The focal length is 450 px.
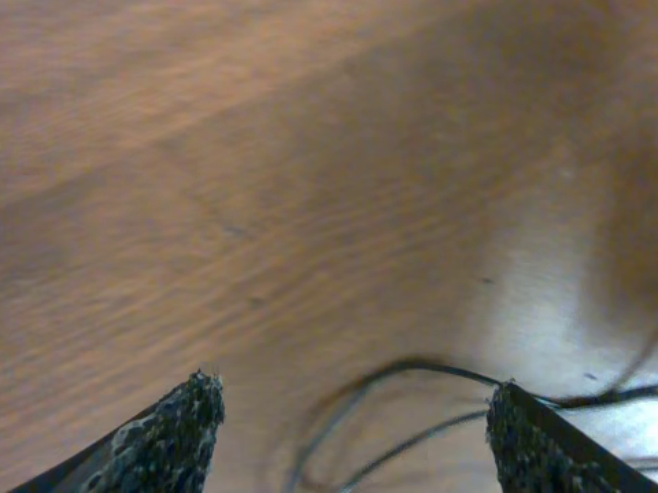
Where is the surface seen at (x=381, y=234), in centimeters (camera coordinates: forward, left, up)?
(22.4, -2.7, 0.6)

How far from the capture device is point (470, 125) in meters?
0.229

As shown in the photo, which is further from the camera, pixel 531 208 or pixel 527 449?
pixel 531 208

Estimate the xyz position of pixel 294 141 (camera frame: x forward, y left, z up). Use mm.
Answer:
(220, 17, 51)

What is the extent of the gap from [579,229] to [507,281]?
2.03 inches

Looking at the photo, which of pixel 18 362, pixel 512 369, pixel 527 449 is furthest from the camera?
pixel 512 369

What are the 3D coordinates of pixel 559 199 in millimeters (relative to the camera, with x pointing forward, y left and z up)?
(234, -127, 26)

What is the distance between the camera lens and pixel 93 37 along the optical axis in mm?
210

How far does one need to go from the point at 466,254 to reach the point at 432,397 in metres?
0.077

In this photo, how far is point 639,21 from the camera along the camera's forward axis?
0.241 m

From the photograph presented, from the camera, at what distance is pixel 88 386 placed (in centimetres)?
20.9

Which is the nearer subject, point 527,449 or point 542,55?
point 527,449

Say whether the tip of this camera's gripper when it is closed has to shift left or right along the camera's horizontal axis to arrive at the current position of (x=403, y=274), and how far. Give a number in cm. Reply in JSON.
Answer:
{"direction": "right", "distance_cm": 3.2}

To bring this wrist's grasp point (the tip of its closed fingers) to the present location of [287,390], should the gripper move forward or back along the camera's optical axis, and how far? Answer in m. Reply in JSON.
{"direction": "forward", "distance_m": 0.124}

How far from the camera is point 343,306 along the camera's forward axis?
0.727 ft

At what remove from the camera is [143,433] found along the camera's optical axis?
0.070m

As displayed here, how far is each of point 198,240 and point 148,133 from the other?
0.054 metres

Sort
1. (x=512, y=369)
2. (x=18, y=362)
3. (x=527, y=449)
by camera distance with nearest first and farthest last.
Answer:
1. (x=527, y=449)
2. (x=18, y=362)
3. (x=512, y=369)

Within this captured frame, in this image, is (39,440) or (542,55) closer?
(39,440)

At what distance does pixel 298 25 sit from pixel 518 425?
0.205m

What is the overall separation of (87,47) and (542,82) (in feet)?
0.746

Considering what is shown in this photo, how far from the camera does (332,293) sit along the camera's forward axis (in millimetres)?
221

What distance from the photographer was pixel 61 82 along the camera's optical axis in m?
0.209

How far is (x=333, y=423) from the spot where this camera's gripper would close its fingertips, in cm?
13.7

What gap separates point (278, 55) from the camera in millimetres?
219

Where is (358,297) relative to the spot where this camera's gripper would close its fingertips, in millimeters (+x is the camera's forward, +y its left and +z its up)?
(127, -9, 8)

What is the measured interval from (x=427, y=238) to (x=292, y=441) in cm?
12.1
